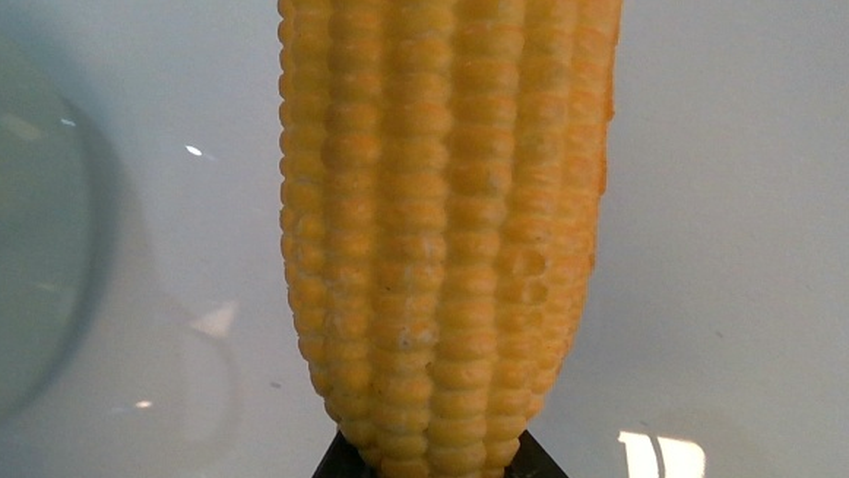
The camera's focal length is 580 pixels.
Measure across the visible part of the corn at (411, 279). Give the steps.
Physical size: about 3.9 cm
Endpoints: (287, 279), (588, 279)
Size in pixels = 588 - 287 = 301 px
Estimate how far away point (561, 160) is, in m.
0.067
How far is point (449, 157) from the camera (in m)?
0.066
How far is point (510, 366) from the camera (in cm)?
7.1
